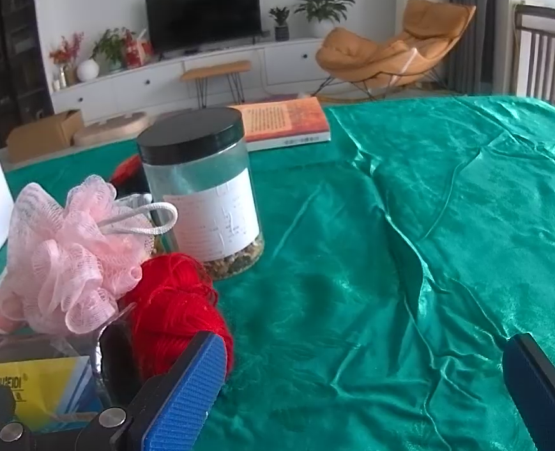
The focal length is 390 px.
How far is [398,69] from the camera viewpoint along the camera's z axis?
5.822ft

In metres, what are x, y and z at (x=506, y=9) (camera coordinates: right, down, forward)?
(1.335, -1.366, 1.850)

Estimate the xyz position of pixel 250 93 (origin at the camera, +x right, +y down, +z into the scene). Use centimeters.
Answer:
(-22.3, -95.9, 278.0)

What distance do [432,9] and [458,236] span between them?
2.27m

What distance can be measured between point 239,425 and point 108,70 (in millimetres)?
3164

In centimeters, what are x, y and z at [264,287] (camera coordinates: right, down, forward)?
(-1.0, 4.5, 28.6)

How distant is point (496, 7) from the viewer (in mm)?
1929

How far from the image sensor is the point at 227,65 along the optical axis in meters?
2.59

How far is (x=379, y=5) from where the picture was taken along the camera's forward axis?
2579mm

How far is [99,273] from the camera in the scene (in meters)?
0.19

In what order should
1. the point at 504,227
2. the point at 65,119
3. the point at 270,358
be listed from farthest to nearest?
the point at 65,119 → the point at 504,227 → the point at 270,358

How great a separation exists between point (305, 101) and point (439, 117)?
0.21m

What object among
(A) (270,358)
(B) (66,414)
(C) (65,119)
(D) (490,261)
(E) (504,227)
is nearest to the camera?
(B) (66,414)

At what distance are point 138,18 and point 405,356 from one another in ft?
10.34

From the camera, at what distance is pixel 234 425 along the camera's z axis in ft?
0.63

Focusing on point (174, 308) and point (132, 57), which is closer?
point (174, 308)

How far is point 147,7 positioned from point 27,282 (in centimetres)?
302.9

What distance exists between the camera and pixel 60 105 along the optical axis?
274.1 centimetres

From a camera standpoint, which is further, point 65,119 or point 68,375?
point 65,119

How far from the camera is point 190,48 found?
8.992ft

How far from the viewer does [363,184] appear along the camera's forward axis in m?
0.40

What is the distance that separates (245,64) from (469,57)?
152.0 cm

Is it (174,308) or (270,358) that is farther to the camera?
(270,358)
